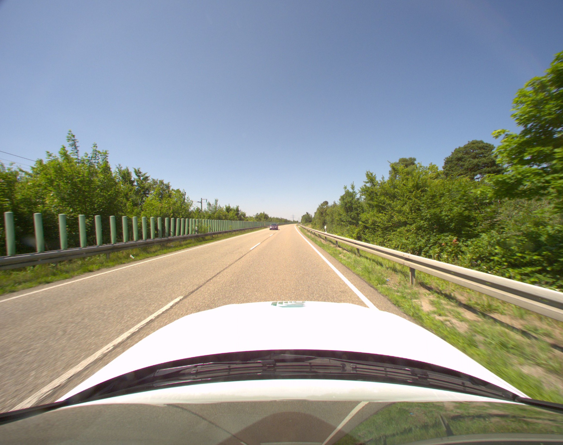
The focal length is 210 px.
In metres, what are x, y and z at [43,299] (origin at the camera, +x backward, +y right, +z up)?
(-4.46, -5.12, -1.64)

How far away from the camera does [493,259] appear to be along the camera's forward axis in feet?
21.5

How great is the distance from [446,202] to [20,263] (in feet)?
46.1

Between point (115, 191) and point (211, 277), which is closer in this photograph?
point (211, 277)

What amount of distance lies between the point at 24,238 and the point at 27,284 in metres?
4.81

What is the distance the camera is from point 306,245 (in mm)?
13885

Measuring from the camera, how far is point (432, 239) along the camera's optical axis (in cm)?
884

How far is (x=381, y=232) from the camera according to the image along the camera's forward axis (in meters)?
13.4

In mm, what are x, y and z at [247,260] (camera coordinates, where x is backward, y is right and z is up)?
(-8687, -1564, -1585)

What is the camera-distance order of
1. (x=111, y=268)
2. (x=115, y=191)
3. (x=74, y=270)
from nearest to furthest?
(x=74, y=270) < (x=111, y=268) < (x=115, y=191)

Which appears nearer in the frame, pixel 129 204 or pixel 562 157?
pixel 562 157

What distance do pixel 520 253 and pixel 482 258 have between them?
66.3 inches

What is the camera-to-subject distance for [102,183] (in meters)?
12.0

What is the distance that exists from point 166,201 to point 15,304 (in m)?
17.4

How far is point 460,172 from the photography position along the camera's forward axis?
10.4 m

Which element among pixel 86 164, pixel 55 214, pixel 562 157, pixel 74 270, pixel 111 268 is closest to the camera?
pixel 562 157

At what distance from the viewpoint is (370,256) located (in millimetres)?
8965

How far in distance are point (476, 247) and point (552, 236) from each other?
169 cm

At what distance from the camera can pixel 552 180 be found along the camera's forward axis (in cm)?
476

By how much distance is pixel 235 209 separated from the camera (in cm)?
5171

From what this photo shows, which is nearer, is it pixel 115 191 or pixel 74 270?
pixel 74 270

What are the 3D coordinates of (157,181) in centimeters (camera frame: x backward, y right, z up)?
(-2293, -1395, 429)

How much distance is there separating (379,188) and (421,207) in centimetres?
374
